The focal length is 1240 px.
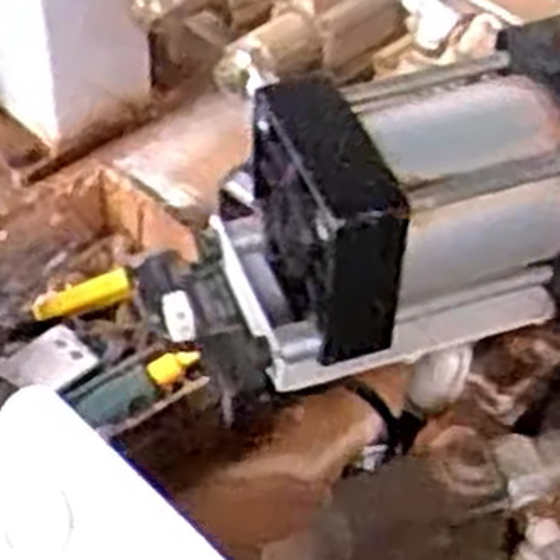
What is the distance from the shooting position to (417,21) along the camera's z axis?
59.1cm

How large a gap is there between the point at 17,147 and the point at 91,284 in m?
0.177

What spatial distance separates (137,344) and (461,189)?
1.360ft

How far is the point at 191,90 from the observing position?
41.23 inches

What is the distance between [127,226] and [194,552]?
359 mm

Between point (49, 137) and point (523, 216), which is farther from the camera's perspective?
point (49, 137)

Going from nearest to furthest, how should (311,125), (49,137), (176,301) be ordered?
1. (311,125)
2. (176,301)
3. (49,137)

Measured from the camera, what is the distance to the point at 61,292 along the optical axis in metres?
0.841

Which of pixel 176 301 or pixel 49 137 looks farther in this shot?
pixel 49 137

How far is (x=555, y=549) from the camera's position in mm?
438

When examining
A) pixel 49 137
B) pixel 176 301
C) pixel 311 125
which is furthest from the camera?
pixel 49 137

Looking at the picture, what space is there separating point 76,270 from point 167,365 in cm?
13.3

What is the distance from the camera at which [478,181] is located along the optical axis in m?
0.422

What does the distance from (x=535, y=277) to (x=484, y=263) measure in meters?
0.030

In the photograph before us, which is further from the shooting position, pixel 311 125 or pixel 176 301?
pixel 176 301

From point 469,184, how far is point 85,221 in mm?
487

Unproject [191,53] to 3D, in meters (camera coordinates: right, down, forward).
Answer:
(-0.074, -0.187, 1.039)

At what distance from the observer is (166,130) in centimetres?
100.0

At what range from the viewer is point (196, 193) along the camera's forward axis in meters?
0.959

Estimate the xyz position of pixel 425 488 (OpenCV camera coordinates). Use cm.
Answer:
(5.1, 7.3, 43.5)

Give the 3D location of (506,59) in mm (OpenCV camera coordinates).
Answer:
(81, -78, 459)

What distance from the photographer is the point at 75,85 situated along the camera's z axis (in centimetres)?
99.5

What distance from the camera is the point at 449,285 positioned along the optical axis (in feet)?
1.473
